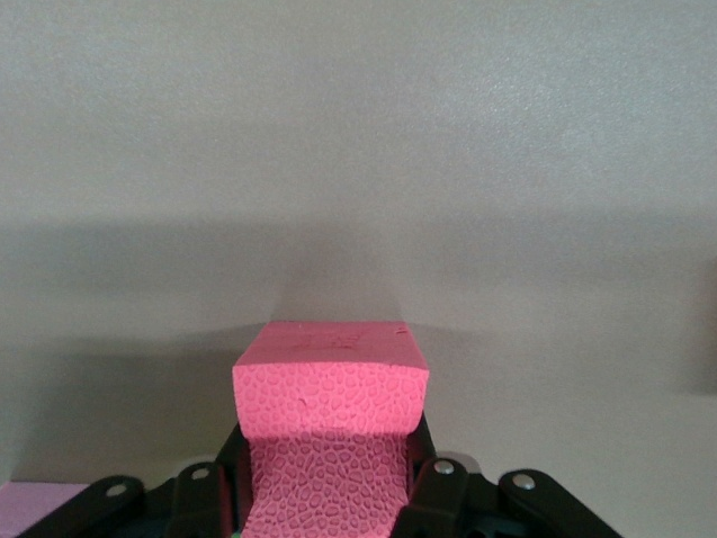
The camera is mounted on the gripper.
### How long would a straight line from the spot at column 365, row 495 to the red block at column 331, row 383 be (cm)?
About 3.4 cm.

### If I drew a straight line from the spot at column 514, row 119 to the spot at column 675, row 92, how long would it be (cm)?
About 6.5 cm.

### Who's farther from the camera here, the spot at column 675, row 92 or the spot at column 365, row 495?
The spot at column 675, row 92.

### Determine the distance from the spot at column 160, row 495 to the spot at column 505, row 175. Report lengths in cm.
About 16.2 cm.

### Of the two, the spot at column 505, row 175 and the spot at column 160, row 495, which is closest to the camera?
The spot at column 160, row 495.

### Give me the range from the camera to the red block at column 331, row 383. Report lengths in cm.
About 12.5 cm.

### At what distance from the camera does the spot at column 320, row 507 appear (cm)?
About 12.3 cm.

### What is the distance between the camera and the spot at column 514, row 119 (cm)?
About 17.3 cm.

